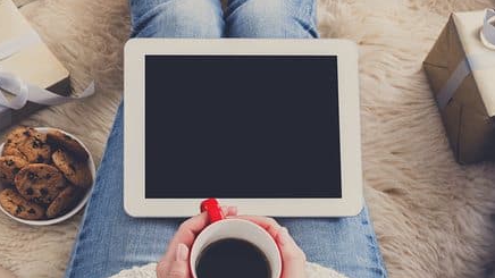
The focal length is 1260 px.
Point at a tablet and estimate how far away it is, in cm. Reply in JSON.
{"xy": [242, 127], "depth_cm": 128.7}
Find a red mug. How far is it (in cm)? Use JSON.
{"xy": [236, 233], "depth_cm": 114.3}
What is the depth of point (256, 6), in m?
1.436
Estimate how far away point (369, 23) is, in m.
1.576
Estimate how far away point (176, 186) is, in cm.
129.5
